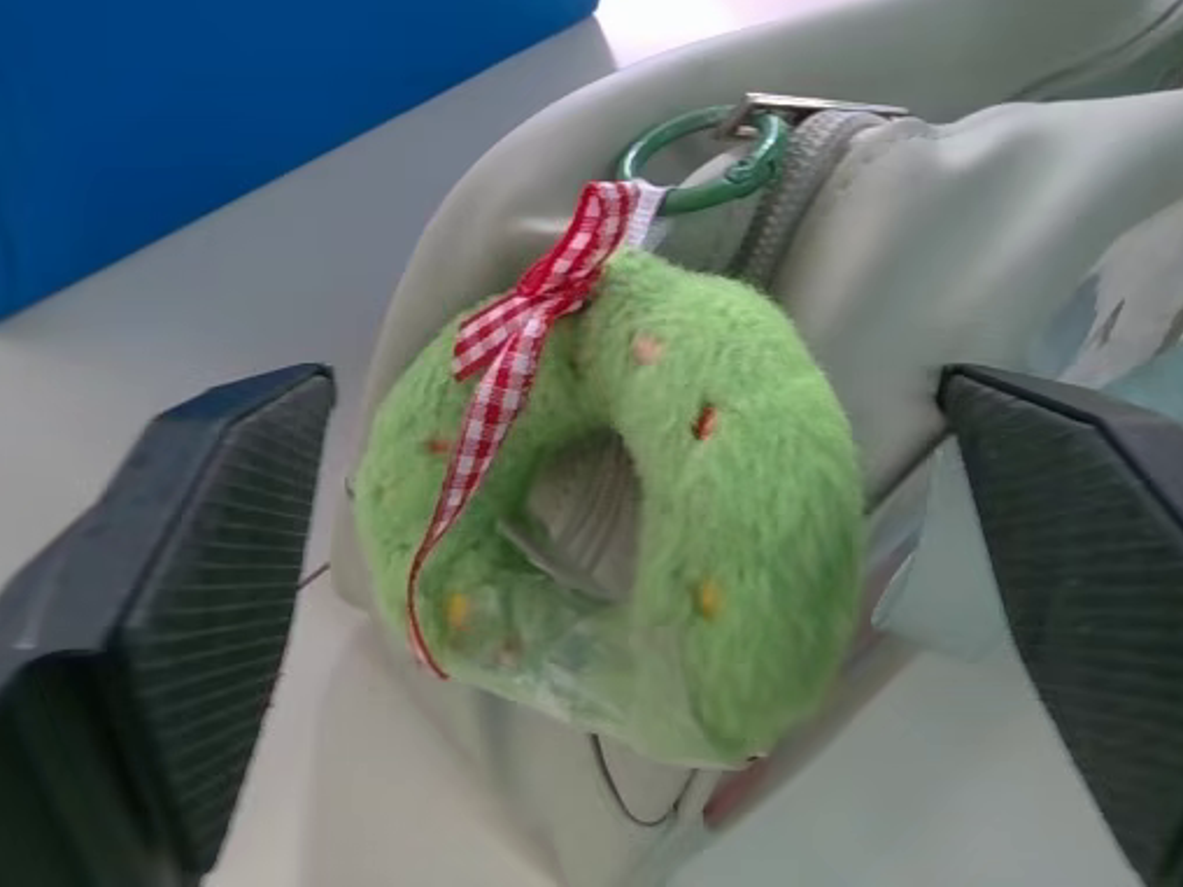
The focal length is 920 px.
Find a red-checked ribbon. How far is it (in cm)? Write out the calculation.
Position in the image: (499, 341)
Edge pixels: (407, 602), (598, 182)
Size in the image = √((598 - 407)² + (602 - 182)²) = 461 px
Actual size ≈ 5.8 cm
Distance from the camera = focal length × actual size / size in the image = 920 × 5.8 / 461 = 11.6 cm
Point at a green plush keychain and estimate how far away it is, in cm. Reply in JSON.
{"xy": [723, 643], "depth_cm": 8.8}
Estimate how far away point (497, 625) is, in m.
0.115
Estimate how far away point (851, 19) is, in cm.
15.8
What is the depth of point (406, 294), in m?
0.121
